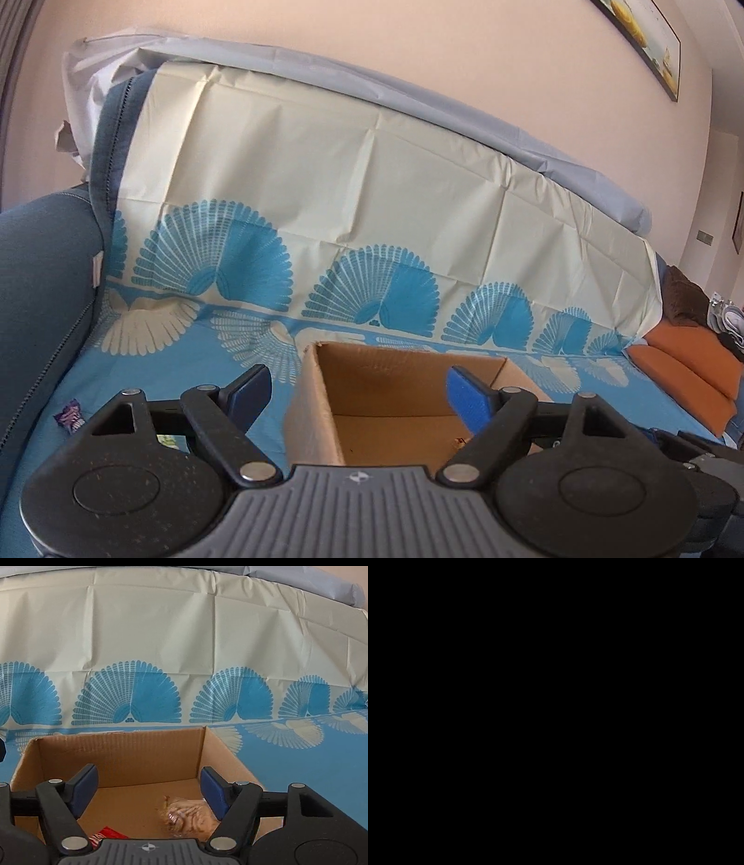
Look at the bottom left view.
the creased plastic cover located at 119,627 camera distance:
0.56 m
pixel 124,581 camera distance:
0.55 m
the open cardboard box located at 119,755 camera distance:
0.38 m
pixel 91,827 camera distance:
0.31 m
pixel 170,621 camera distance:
0.60 m
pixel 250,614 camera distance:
0.67 m
